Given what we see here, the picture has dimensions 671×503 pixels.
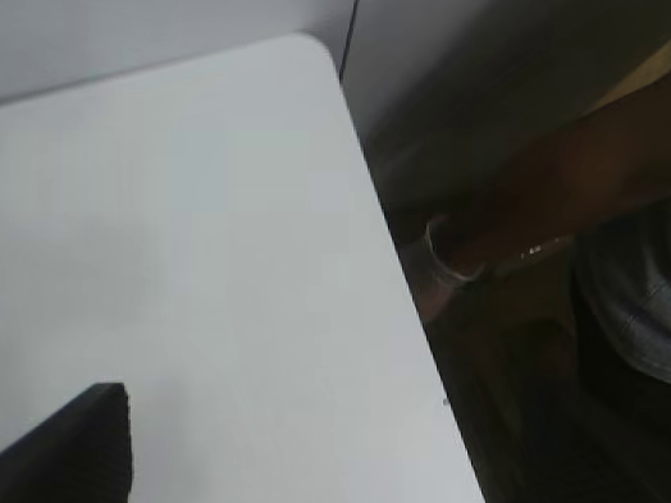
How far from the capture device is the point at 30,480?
8.3 centimetres

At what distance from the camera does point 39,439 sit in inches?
3.70

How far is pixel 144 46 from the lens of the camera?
0.469 metres

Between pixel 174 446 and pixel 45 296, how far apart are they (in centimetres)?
13.5

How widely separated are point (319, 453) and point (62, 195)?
10.03 inches

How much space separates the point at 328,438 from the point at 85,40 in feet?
1.023

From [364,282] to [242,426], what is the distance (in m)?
0.129

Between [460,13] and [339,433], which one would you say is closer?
[339,433]

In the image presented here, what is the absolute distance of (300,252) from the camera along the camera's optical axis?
18.34 inches

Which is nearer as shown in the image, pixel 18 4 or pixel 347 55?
pixel 18 4

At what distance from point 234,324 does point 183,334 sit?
0.115 feet

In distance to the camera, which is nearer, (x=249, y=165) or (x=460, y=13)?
(x=249, y=165)

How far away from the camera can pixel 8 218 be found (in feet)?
1.492

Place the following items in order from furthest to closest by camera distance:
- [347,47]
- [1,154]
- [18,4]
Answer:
1. [347,47]
2. [1,154]
3. [18,4]

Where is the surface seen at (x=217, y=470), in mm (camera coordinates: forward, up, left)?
(416, -140, 76)

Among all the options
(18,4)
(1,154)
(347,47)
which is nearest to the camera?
(18,4)

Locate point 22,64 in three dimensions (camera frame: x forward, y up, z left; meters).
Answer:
(0.444, 0.127, 0.213)

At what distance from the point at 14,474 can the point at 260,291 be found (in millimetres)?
370

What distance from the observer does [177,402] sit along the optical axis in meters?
0.427

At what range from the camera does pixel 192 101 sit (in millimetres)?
494

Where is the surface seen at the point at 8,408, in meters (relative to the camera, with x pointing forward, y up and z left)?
(0.417, -0.101, 0.210)

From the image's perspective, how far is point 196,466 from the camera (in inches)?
16.37

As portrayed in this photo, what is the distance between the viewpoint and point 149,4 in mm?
429
